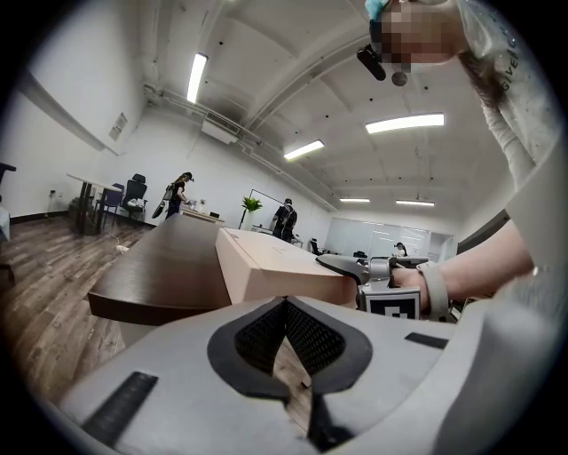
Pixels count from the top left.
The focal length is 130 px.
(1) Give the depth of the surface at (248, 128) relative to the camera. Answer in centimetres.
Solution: approximately 338.5 cm
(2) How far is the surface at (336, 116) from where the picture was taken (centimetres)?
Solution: approximately 248.6 cm
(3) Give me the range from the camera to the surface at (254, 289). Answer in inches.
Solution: approximately 5.0 in
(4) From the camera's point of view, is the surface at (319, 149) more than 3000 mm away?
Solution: yes
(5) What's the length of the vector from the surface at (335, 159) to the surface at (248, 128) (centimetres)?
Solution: approximately 294.9 cm
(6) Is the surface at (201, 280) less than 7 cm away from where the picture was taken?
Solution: no
